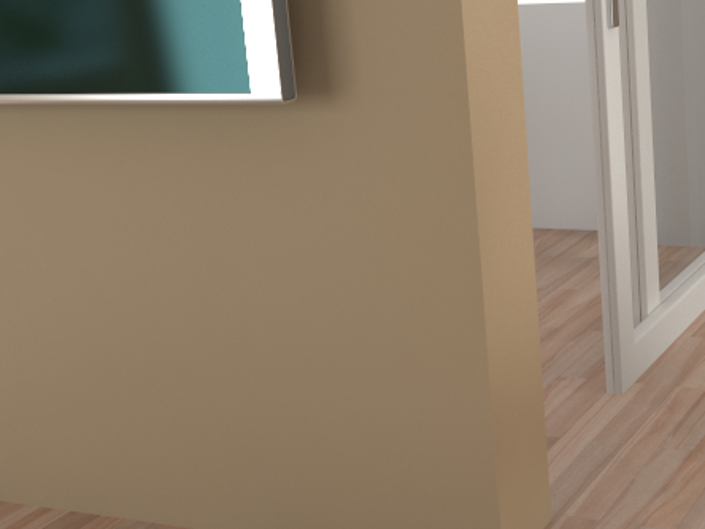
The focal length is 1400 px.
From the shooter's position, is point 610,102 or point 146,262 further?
point 610,102

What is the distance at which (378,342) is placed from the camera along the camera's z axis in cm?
281

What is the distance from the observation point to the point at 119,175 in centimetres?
303

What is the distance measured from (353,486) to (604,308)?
1033 millimetres

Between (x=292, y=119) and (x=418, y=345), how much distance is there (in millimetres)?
507

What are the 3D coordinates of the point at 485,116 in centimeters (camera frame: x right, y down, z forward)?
(25, -28, 263)

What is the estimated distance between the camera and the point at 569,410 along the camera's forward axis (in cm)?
362

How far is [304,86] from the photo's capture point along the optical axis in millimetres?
2741

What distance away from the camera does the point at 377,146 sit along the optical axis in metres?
2.69

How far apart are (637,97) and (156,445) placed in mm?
1586

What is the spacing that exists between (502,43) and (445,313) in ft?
1.76

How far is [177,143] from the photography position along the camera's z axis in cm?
293

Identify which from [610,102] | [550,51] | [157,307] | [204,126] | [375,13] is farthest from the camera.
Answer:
[550,51]

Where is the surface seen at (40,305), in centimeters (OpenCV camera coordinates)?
(-69, 9, 324)

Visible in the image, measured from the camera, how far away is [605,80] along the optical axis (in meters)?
3.48

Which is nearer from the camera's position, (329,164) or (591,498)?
(329,164)

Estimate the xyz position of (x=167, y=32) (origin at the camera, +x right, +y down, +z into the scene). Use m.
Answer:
(-0.35, -0.44, 2.72)

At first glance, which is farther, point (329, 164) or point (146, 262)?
point (146, 262)

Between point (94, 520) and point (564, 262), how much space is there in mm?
2293

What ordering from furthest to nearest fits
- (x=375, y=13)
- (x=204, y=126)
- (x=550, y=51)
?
(x=550, y=51) → (x=204, y=126) → (x=375, y=13)

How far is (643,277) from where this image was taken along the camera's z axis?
152 inches

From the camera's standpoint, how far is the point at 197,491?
3.15 meters

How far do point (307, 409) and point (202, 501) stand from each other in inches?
15.0
